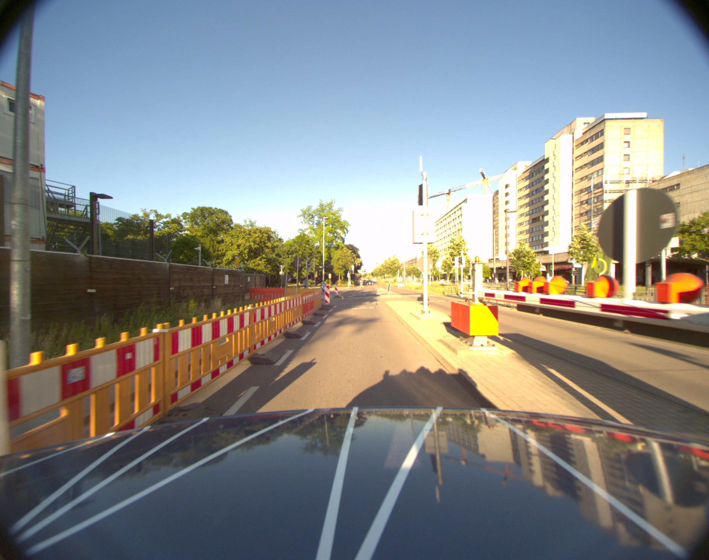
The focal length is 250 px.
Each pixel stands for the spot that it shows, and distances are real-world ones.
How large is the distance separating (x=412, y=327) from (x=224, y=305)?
7945 mm

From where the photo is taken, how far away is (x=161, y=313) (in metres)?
7.82

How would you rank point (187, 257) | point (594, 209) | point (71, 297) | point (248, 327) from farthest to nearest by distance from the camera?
1. point (594, 209)
2. point (187, 257)
3. point (71, 297)
4. point (248, 327)

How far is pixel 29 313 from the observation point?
191 inches

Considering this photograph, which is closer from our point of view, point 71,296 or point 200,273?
point 71,296

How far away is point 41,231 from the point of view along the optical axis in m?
9.74

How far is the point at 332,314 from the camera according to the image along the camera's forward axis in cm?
1233

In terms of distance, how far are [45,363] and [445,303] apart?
15.6 meters

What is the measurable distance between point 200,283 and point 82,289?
13.9 feet

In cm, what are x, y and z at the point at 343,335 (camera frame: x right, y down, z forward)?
(-36, 159, 753)

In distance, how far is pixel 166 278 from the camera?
8.26 m

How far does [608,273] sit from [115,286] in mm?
56932

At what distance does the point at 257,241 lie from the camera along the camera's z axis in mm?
29295

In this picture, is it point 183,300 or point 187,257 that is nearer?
point 183,300

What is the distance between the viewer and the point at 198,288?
9874mm

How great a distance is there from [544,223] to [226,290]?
3345 inches

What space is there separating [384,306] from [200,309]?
9.28 m

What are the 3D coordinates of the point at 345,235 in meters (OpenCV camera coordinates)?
(-2.83, -12.14, 64.23)

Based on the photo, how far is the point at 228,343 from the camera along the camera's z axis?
3946 millimetres

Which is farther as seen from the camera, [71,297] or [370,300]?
[370,300]

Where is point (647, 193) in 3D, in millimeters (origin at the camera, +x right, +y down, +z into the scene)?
(60524, -18611, 51728)

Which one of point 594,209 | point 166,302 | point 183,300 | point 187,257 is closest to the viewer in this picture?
point 166,302

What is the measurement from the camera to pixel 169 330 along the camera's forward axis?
7.52 m
